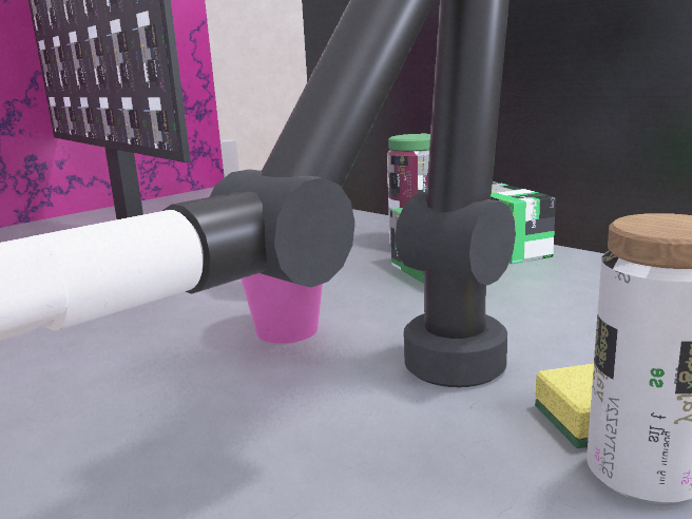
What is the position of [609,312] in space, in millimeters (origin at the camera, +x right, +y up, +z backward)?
(140, -28, -339)

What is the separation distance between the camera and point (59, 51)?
101.1 centimetres

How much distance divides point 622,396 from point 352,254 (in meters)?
0.531

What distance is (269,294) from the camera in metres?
0.561

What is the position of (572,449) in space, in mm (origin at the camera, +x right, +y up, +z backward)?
(144, -121, -405)

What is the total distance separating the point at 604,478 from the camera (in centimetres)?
36.2

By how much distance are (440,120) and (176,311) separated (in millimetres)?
364

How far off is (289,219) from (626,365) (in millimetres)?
193

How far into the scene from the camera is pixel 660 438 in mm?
335

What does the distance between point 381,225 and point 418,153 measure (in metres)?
0.221

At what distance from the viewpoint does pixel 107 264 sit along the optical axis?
0.279m

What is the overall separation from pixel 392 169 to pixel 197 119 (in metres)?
0.687

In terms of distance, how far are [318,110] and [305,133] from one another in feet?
0.052

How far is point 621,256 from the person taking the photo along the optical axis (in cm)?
32.8

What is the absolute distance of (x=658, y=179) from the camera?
100.9cm

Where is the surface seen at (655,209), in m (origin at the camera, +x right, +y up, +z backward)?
(0.493, 0.080, -1.023)

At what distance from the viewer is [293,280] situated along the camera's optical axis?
0.353 m

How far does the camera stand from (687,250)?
30.7 cm
